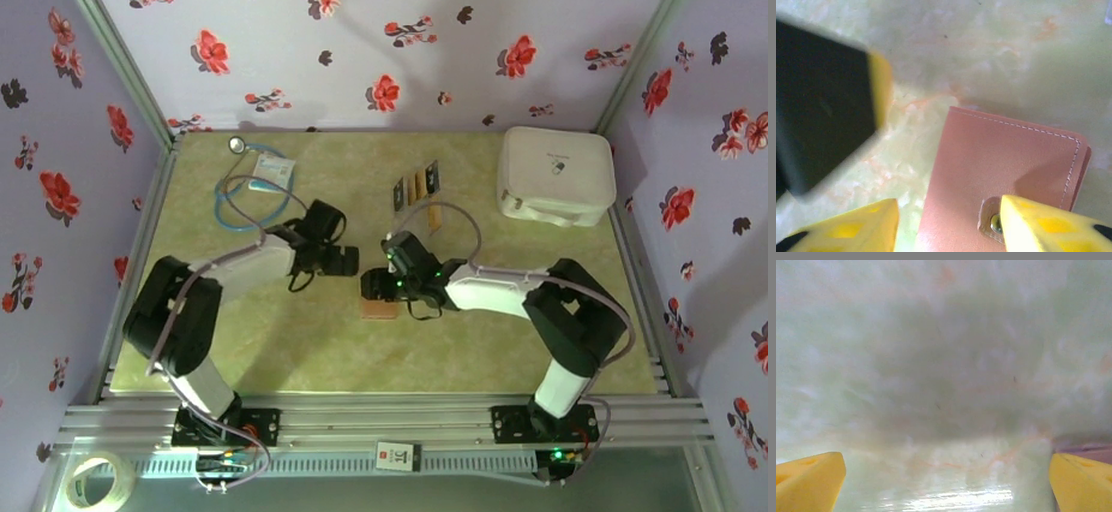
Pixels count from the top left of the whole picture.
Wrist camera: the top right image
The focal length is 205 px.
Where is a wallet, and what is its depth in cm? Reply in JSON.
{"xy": [1007, 157], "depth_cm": 10.7}
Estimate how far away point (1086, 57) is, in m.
0.103
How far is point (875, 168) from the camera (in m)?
0.172
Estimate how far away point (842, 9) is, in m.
0.206
